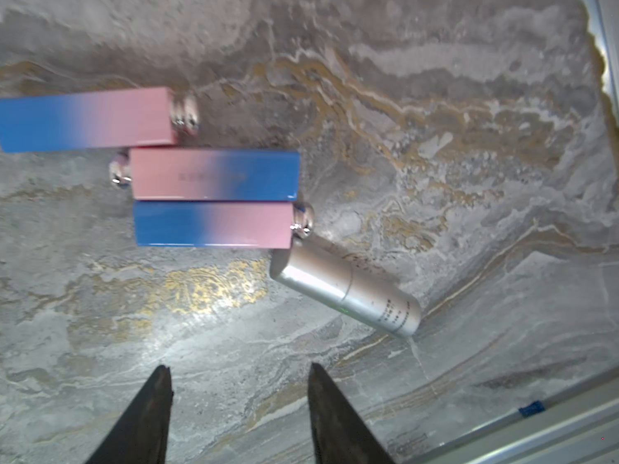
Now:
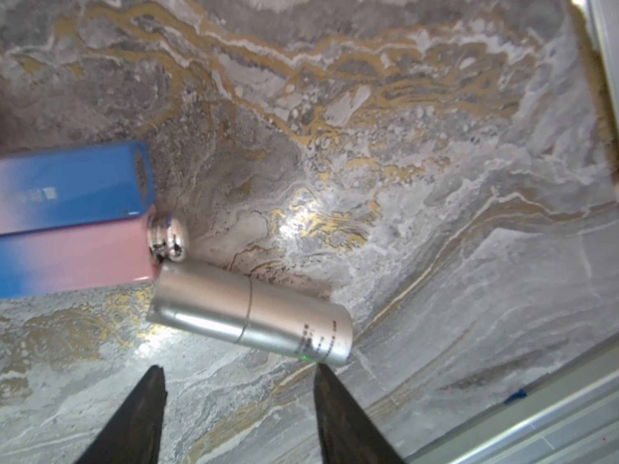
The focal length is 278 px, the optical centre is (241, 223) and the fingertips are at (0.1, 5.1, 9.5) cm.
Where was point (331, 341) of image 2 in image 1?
[405, 316]
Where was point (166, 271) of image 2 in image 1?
[296, 245]
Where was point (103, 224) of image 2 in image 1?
[267, 203]
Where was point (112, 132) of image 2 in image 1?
[269, 142]
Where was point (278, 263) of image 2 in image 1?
[363, 254]
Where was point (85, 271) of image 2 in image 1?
[245, 234]
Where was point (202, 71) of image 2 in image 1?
[340, 109]
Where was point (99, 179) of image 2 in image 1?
[275, 172]
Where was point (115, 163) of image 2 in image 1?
[288, 163]
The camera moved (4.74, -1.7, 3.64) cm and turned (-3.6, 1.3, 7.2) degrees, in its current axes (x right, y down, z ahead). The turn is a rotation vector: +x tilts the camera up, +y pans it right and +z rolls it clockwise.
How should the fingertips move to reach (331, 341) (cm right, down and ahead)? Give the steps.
In image 1: (405, 316)
Lens distortion: small
Without the rotation = (405, 316) rotated by (3.6, -1.3, -7.2) degrees = (403, 276)
Parallax in x = 403 - 331 = 72 px
Pixels from centre = 403 - 241 = 162 px
Depth = (focal length * move right - pixels from centre * move ahead) / parallax = (278 * 4.74 - 162 * 3.64) / 72 = (1317.72 - 589.68) / 72 = 728.04 / 72 = 10.1 cm
Right of the camera ≈ 3.3 cm
Down from the camera ≈ 4.0 cm
From the fingertips = (right, down, depth) - fingertips = (3.3, 4.0, 10.1) - (0.1, 5.1, 9.5) = (3.2, -1.1, 0.6) cm
Would closing now pinch that exact spot? maybe
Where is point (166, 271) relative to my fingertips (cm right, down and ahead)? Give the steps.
In image 1: (296, 245)
Lens distortion: small
Without the rotation = (296, 245) rotated by (3.6, -1.3, -7.2) degrees = (291, 221)
Parallax in x = 291 - 166 = 125 px
Pixels from centre = 291 - 241 = 50 px
Depth = (focal length * move right - pixels from centre * move ahead) / parallax = (278 * 4.74 - 50 * 3.64) / 125 = (1317.72 - 182) / 125 = 1135.72 / 125 = 9.1 cm
Right of the camera = (x - centre x) * depth / focal length = (166 - 241) * 9.1 / 278 = -2.5 cm
Down from the camera = (y - centre y) * depth / focal length = (271 - 223) * 9.1 / 278 = 1.6 cm
From the fingertips = (right, down, depth) - fingertips = (-2.5, 1.6, 9.1) - (0.1, 5.1, 9.5) = (-2.6, -3.5, -0.4) cm
Would closing now pinch that exact spot? no
